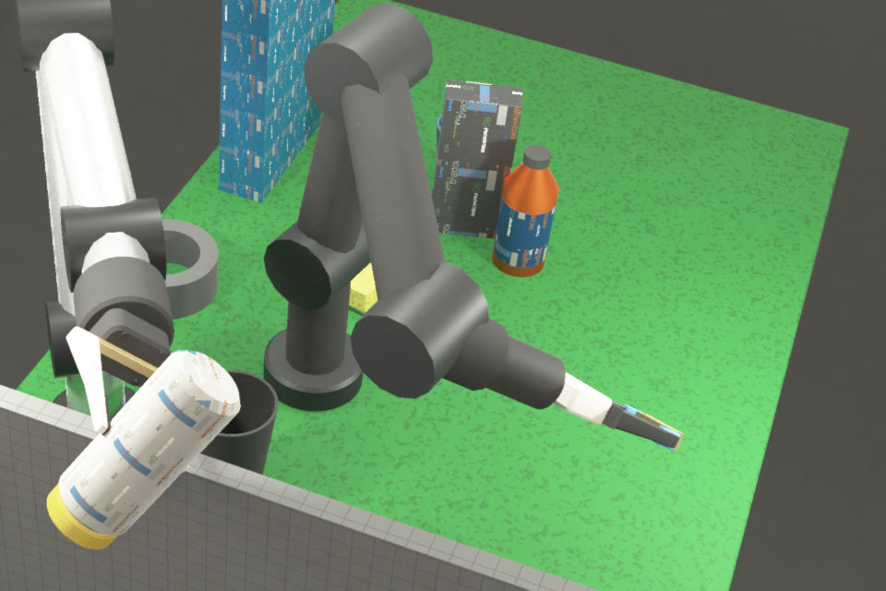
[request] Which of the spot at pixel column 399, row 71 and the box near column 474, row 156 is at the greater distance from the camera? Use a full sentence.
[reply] Depth comparison of the spot at pixel column 399, row 71 and the box near column 474, row 156: the farther is the box near column 474, row 156.
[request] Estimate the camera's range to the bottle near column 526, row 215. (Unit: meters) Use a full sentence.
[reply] Judging by eye, the bottle near column 526, row 215 is 1.74 metres from the camera.
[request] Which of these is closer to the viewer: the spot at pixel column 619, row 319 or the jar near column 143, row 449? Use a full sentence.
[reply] Between the spot at pixel column 619, row 319 and the jar near column 143, row 449, the one more in the foreground is the jar near column 143, row 449.
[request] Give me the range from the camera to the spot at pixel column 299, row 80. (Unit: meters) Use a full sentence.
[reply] The distance between the lens and the spot at pixel column 299, row 80 is 1.85 metres.
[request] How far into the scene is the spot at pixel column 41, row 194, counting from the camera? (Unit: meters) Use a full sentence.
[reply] The estimated depth of the spot at pixel column 41, row 194 from the camera is 3.04 metres.
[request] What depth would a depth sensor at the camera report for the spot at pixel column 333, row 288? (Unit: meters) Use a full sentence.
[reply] In this image, the depth of the spot at pixel column 333, row 288 is roughly 1.49 metres.
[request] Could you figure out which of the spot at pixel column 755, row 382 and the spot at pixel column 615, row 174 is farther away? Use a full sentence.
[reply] Of the pair the spot at pixel column 755, row 382 and the spot at pixel column 615, row 174, the one farther out is the spot at pixel column 615, row 174.
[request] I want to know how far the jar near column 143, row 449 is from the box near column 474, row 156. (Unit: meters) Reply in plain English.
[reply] Straight-line distance, the jar near column 143, row 449 to the box near column 474, row 156: 0.80 metres.
